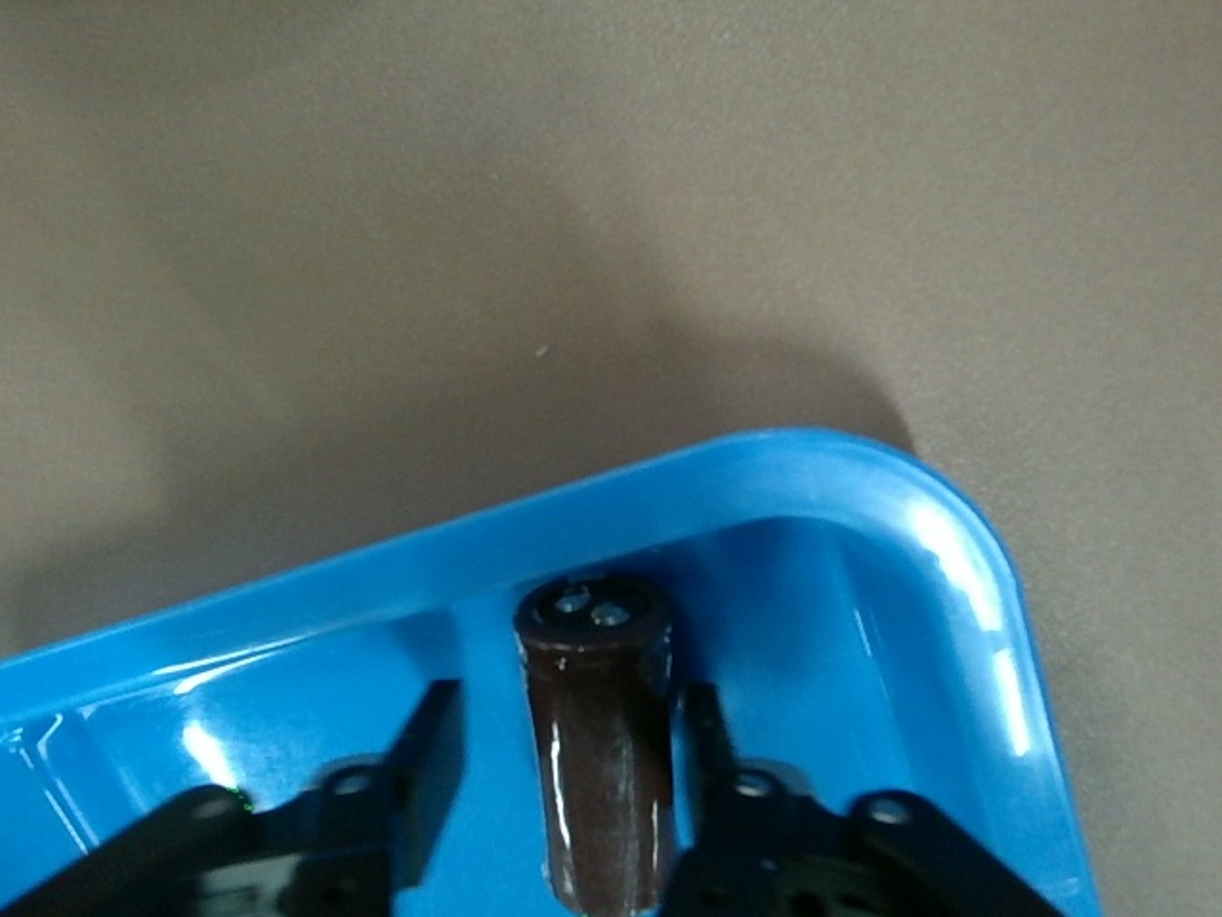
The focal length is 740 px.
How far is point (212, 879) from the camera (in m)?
0.101
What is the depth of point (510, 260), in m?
0.139
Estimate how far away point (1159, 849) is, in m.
0.156
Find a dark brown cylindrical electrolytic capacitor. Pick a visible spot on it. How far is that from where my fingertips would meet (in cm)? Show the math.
Where the fingertips would meet: pixel (570, 746), depth ≈ 16.4 cm
Dark brown cylindrical electrolytic capacitor: pixel (592, 635), depth ≈ 13.0 cm
Forward = object depth - fingertip depth = 13.0 - 16.4 = -3.4 cm
Right of the fingertips ≈ 0.6 cm
Down from the fingertips ≈ -3.3 cm
Distance = sqrt(forward^2 + right^2 + down^2) = sqrt((-3.4)^2 + 0.6^2 + (-3.3)^2) = 4.8 cm
